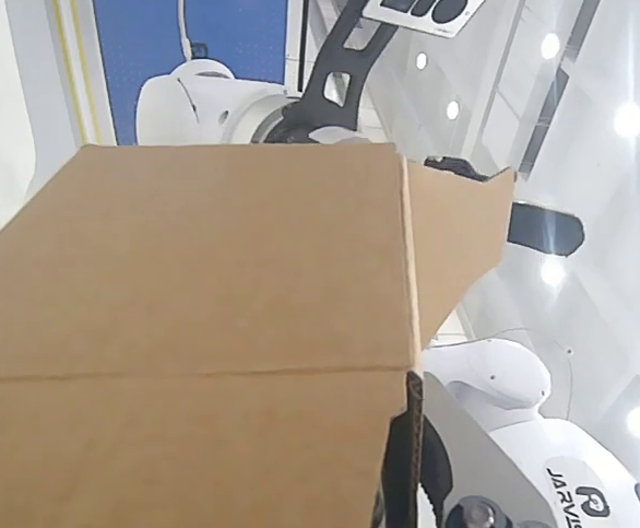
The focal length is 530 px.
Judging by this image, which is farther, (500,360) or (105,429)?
(500,360)

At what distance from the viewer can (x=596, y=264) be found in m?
5.133

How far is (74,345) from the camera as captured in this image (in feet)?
0.247

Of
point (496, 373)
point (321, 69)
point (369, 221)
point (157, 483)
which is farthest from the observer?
point (496, 373)

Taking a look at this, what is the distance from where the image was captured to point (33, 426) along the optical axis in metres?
0.064

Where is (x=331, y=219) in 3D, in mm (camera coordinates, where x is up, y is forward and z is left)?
(8, 98, -2)

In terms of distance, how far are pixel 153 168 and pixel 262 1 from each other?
310.1 centimetres

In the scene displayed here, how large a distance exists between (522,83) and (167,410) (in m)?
6.756

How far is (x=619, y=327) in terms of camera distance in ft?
15.365

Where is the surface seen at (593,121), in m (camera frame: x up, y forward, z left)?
(1.461, 5.250, -2.736)

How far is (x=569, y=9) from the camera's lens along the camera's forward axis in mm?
5337

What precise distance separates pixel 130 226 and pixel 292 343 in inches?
1.69

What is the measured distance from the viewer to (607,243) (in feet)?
16.566

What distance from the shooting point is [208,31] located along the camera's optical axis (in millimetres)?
3022

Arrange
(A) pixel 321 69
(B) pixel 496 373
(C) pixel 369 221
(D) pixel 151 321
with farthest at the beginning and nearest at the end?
(B) pixel 496 373
(A) pixel 321 69
(C) pixel 369 221
(D) pixel 151 321

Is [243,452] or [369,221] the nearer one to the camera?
[243,452]

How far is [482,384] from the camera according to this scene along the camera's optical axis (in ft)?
1.953

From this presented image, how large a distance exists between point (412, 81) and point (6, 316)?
26.022 feet

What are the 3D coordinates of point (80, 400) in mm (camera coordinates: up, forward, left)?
(-17, 67, 29)

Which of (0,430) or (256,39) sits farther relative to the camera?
(256,39)

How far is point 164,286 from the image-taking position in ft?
0.276

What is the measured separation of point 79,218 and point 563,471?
462 millimetres

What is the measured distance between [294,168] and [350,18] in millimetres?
185
